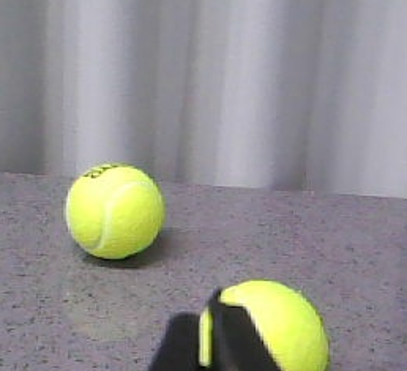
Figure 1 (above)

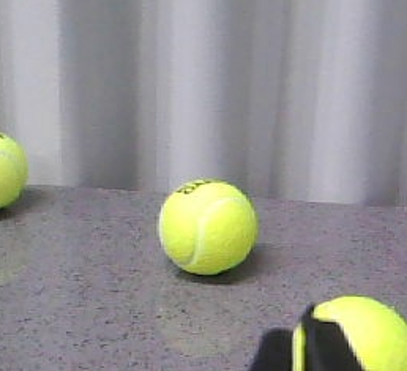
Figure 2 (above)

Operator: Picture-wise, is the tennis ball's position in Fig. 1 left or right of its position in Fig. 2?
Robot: left
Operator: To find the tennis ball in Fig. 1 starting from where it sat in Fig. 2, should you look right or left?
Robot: left
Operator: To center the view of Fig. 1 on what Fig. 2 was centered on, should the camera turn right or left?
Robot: left
